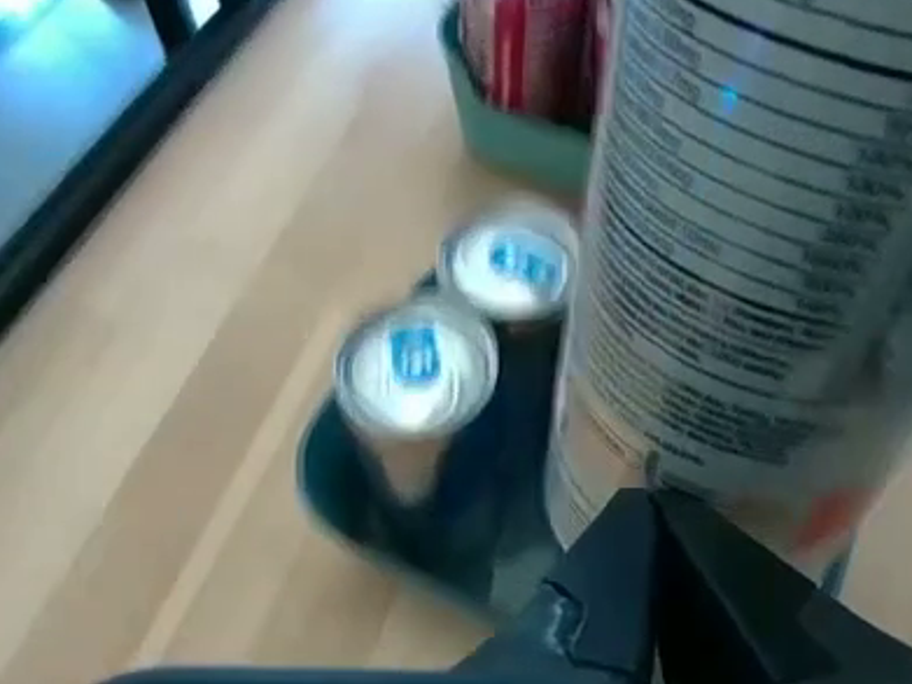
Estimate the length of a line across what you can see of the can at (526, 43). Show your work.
Physical size ~ 6.6 cm
Edges: (462, 43), (581, 43)
Size in pixels = 581 - 462 = 119 px
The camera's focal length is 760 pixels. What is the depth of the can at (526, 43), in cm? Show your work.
Distance = focal length * physical size / size in pixels = 760 * 6.6 / 119 = 42.2 cm
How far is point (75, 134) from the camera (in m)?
1.661
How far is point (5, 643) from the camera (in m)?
0.315
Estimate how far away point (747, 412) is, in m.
0.102
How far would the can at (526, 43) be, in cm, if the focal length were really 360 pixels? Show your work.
Distance = focal length * physical size / size in pixels = 360 * 6.6 / 119 = 20.0 cm
